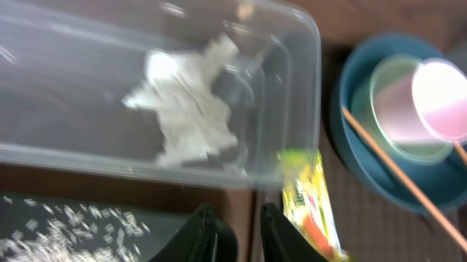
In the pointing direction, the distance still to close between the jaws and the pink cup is 13.3 centimetres.
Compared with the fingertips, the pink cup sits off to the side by 17.0 centimetres to the right.
